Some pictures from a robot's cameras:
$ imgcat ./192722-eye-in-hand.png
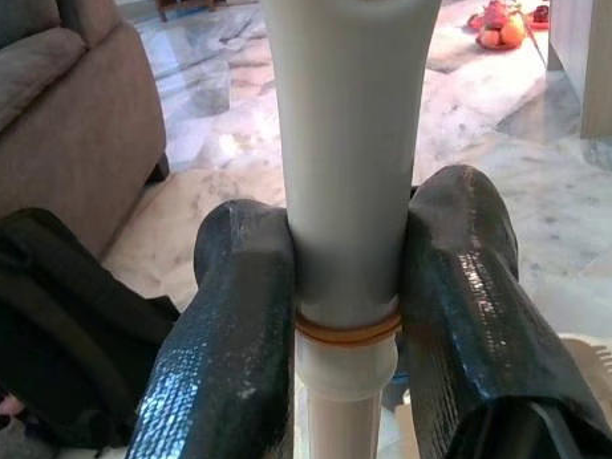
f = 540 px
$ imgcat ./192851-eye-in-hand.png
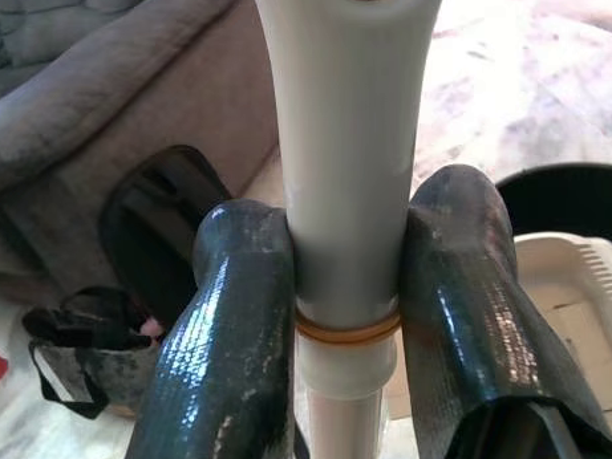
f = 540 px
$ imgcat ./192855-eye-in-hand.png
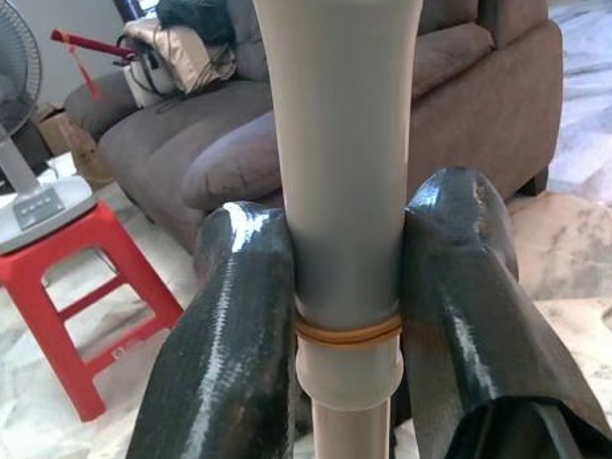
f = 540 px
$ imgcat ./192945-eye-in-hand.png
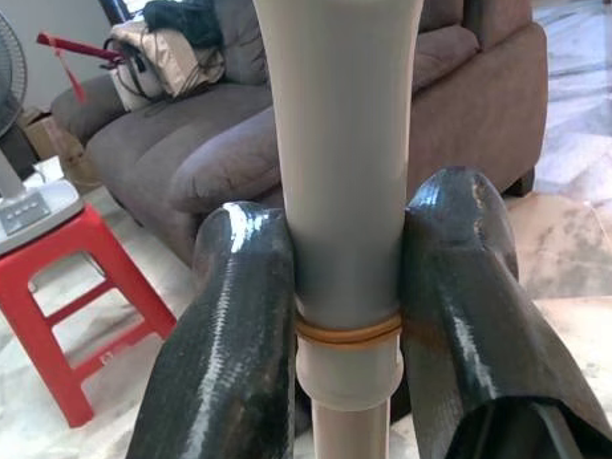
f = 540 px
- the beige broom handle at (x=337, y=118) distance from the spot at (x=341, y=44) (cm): 1.1
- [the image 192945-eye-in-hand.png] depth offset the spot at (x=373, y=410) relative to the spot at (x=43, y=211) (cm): -107.1
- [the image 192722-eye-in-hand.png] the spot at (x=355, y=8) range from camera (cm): 6.2
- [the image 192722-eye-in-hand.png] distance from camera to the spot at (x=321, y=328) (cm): 9.9
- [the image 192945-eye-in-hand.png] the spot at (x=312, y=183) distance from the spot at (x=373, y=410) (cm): 5.8
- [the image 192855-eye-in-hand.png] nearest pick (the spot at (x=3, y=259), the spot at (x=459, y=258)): spot at (x=459, y=258)
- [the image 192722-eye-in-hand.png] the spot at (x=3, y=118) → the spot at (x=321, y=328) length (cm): 99.5
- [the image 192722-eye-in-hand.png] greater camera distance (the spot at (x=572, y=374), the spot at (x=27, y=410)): spot at (x=27, y=410)
